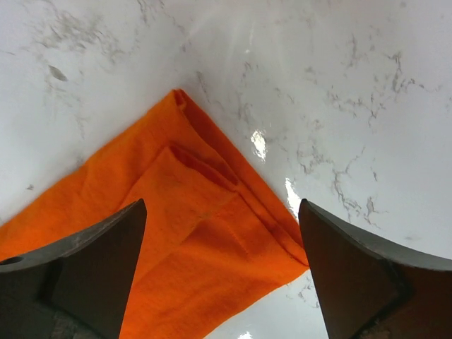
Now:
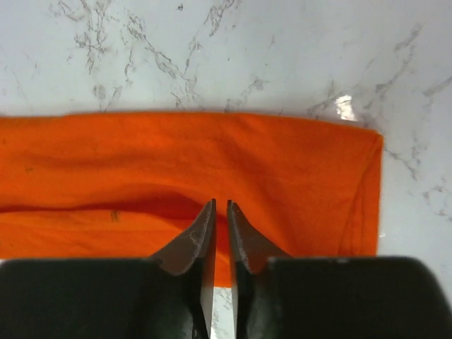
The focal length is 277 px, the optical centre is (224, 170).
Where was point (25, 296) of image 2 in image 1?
on the gripper
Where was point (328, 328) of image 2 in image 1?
on the gripper
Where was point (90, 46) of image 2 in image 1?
out of view
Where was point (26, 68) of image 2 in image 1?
out of view
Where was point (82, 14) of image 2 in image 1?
out of view
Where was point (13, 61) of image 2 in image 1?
out of view
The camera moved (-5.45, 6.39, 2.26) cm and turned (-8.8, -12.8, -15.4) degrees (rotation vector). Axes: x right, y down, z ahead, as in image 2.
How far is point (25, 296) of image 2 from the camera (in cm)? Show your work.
Match in image 1: it moves with the camera, so can't triangulate
Depth ~ 3.2 cm
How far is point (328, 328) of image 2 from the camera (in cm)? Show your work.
Match in image 1: it moves with the camera, so can't triangulate
Depth ~ 3.0 cm
